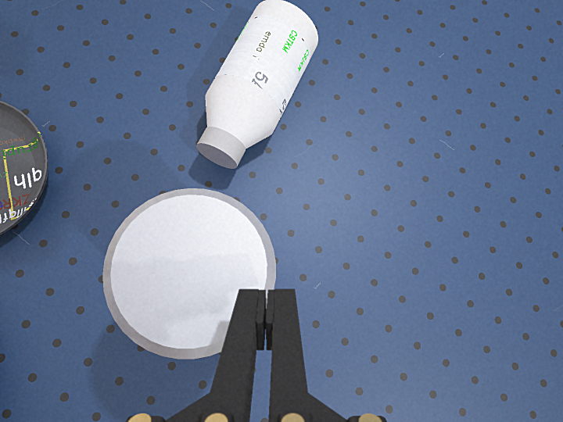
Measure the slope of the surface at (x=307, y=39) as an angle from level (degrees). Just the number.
52

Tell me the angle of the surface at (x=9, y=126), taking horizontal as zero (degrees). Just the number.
31

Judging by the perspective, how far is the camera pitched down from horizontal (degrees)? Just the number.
74

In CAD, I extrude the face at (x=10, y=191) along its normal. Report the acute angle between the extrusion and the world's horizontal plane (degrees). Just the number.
90

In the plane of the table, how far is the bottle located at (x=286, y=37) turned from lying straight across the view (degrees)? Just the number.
66

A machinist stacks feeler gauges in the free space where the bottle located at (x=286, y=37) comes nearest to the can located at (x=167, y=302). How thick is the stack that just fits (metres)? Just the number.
0.05

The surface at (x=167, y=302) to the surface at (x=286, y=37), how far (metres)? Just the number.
0.20

